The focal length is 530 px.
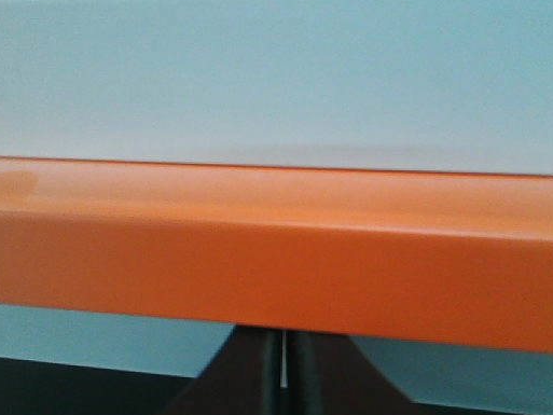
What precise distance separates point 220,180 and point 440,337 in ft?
0.163

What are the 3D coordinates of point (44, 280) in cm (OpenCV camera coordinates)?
(-4.4, 1.4, 10.4)

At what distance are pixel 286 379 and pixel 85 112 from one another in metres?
0.068

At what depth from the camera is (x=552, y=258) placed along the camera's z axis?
8.3 cm

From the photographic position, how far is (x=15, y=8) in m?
0.105

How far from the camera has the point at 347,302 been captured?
0.092 m

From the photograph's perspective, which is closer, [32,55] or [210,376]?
[210,376]

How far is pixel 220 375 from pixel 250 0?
64mm

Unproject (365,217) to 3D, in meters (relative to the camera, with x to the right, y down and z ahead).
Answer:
(0.015, 0.002, 0.090)

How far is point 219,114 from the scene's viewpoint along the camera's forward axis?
106 mm

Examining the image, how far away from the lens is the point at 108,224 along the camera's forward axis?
0.097m

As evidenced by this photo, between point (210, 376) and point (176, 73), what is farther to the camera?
point (176, 73)

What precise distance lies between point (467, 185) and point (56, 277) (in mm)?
79

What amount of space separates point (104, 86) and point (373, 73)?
0.178 ft

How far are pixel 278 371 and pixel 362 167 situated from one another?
42 millimetres

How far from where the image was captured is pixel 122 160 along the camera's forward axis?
117mm

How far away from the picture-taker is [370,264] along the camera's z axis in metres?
0.089

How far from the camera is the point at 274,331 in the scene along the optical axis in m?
0.096

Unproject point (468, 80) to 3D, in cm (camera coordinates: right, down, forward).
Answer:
(3.4, -2.2, 9.3)

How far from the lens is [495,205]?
0.092m

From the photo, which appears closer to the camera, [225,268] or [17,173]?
[225,268]
